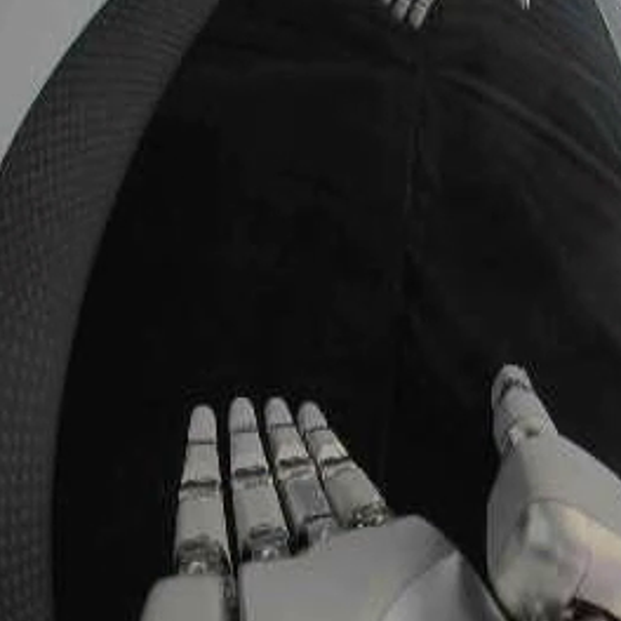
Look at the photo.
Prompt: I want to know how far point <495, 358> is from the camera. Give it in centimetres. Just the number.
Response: 58.1

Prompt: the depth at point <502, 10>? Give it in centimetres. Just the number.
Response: 96.9

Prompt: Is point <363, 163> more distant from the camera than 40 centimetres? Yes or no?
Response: Yes

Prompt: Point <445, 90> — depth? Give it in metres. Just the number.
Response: 0.784

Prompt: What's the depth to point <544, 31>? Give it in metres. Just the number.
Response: 0.979

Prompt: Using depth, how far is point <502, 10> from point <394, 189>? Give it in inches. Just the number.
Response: 42.1

